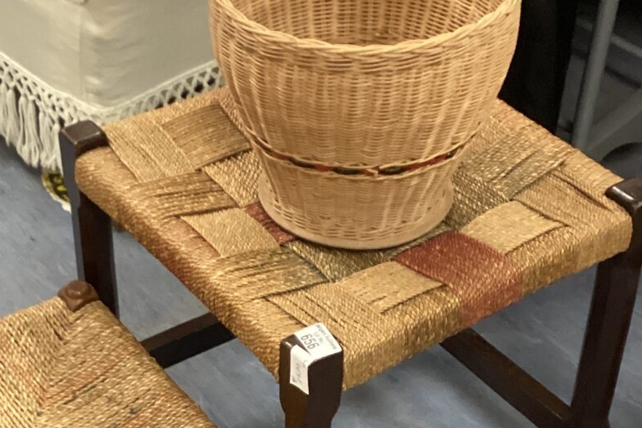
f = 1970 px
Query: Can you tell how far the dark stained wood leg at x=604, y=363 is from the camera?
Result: Roughly 6 feet.
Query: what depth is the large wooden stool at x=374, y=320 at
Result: 5 feet, roughly.
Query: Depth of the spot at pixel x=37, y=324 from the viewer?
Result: 6 feet.
